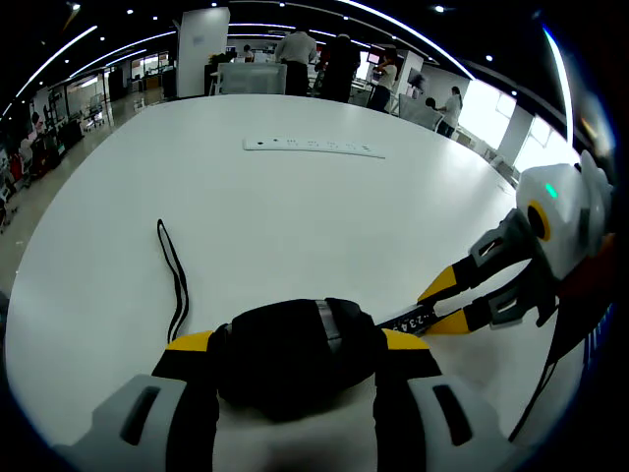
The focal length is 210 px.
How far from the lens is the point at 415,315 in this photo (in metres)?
0.17

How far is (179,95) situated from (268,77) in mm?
3950

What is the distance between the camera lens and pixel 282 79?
130.4cm

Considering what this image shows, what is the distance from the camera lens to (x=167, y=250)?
0.17m

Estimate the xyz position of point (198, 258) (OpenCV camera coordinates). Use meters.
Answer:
(-0.102, 0.016, 0.176)

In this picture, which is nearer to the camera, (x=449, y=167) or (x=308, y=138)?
(x=308, y=138)

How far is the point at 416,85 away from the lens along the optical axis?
291.7 centimetres

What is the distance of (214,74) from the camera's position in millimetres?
2010

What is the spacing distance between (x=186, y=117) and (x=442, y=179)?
2.350ft

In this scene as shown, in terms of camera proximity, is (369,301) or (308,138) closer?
(369,301)

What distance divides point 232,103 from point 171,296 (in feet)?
2.21

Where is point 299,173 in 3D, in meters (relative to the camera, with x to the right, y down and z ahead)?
(-0.010, -0.099, 0.296)

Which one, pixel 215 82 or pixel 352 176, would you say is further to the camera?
pixel 215 82

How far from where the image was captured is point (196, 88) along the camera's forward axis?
335.9 cm

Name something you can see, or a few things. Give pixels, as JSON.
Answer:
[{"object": "black tape measure", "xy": [296, 372]}]

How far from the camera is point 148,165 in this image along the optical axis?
0.864 ft

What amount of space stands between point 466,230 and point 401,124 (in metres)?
0.77

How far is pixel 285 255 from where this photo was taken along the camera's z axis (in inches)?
7.71
